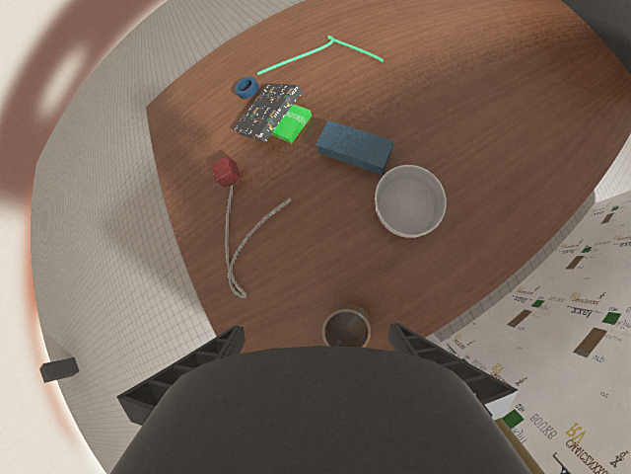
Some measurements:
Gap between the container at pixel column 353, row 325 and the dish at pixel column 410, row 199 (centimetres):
11.4
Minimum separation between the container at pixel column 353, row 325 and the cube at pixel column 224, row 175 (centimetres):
27.3
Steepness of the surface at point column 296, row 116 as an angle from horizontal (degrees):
0
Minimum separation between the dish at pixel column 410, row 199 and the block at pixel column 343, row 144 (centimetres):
1.1
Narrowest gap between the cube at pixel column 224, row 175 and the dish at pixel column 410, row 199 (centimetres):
23.4
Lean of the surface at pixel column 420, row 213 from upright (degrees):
90
